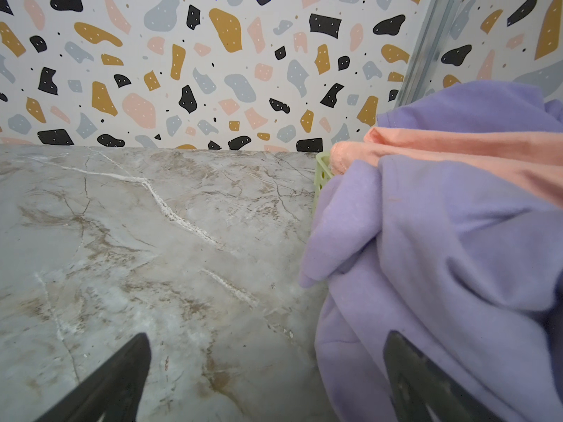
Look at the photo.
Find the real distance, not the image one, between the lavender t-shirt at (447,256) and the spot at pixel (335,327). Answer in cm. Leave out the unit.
8.6

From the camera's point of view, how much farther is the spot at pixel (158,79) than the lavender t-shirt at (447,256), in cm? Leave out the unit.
30.1

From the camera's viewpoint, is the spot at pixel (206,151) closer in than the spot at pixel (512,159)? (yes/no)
No.

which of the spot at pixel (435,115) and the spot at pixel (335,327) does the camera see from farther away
spot at pixel (435,115)

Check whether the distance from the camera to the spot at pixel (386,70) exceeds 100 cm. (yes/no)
No.

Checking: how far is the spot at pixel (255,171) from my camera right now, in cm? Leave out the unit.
40.2

